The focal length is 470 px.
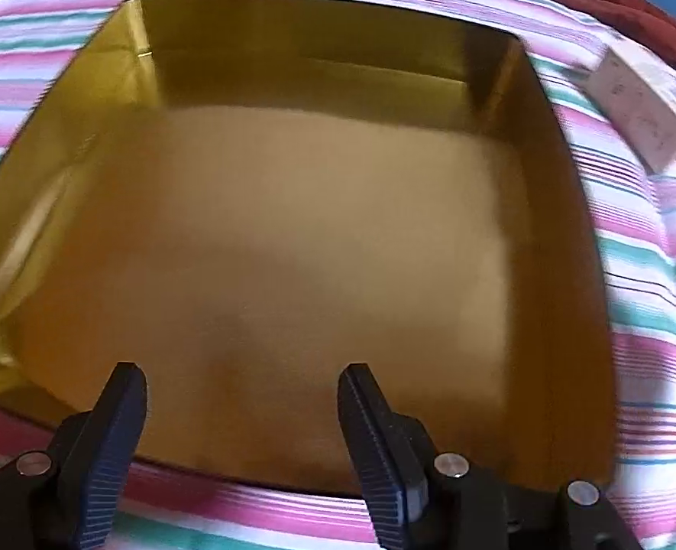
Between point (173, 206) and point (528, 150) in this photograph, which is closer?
point (173, 206)

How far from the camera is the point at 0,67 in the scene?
28.5 centimetres

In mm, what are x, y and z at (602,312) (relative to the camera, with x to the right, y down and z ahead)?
(113, 17, 177)

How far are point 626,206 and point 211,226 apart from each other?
27.3 centimetres

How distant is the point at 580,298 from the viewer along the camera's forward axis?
0.643ft

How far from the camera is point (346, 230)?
24.3 cm

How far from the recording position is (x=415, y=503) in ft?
0.248

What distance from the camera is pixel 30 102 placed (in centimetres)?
26.8

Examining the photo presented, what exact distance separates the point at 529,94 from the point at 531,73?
0.046 feet

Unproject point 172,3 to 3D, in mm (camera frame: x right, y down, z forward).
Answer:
(-106, -186, 268)

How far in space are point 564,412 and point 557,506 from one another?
129mm

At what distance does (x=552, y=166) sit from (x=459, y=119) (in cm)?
8.4

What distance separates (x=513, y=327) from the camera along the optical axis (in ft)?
0.748

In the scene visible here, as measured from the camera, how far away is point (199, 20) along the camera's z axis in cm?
28.0

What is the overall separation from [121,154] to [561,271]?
253 mm

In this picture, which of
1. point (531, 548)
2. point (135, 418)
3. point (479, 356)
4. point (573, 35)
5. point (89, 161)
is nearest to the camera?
point (531, 548)

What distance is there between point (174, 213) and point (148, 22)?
158 millimetres

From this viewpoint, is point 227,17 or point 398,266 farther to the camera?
point 227,17

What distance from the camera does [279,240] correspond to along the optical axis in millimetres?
236

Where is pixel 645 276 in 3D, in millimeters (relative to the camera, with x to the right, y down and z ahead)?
(200, 4, 255)

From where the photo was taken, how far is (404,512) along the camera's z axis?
0.245 feet

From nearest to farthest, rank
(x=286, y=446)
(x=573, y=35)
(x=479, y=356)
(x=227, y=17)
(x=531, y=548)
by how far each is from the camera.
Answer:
(x=531, y=548) < (x=286, y=446) < (x=479, y=356) < (x=227, y=17) < (x=573, y=35)

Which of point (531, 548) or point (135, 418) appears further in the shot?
point (135, 418)
